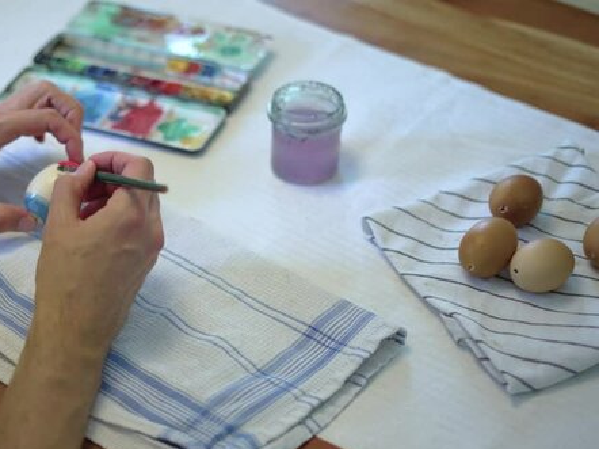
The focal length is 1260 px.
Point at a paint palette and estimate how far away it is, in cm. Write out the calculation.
Location: (133, 110)
Edge pixels: (16, 77), (214, 132)
Apparent span = sqrt((214 - 16)**2 + (132 - 77)**2) = 205 px
True span ~ 19.9 cm
Depth = focal length * true span / apparent span = 1260 * 19.9 / 205 = 122.3 cm
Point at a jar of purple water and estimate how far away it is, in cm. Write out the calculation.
Location: (305, 132)
Edge pixels: (302, 183), (309, 82)
Apparent span = sqrt((309 - 302)**2 + (183 - 82)**2) = 101 px
True span ~ 9.2 cm
Depth = focal length * true span / apparent span = 1260 * 9.2 / 101 = 114.8 cm
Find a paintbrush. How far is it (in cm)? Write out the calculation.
Location: (118, 179)
Edge pixels: (58, 164), (168, 190)
Apparent span = sqrt((168 - 58)**2 + (190 - 164)**2) = 113 px
True span ~ 8.8 cm
Depth = focal length * true span / apparent span = 1260 * 8.8 / 113 = 98.1 cm
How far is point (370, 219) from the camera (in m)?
1.080
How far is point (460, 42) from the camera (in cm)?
128.1
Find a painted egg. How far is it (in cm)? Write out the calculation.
Location: (41, 193)
Edge pixels: (34, 216), (49, 166)
Apparent span = sqrt((49 - 34)**2 + (216 - 166)**2) = 52 px
True span ~ 4.4 cm
Depth = focal length * true span / apparent span = 1260 * 4.4 / 52 = 106.6 cm
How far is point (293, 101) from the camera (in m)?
1.162
